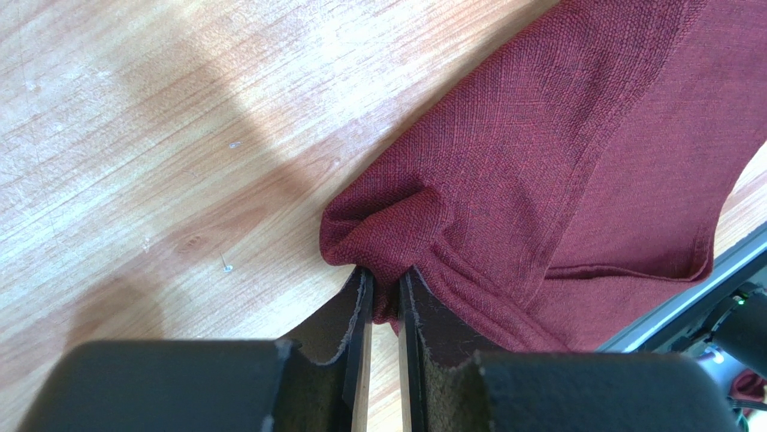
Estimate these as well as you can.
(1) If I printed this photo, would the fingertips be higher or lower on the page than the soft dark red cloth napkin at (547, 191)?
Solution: In the photo, the fingertips appear lower than the soft dark red cloth napkin at (547, 191).
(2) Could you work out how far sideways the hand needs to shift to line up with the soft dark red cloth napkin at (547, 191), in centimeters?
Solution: Something like 7.1 centimeters right.
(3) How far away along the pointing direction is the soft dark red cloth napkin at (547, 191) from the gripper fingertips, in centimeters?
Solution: 4.1 centimeters in the pointing direction.
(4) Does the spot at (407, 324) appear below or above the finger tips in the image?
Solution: The spot at (407, 324) appears below the finger tips in the image.
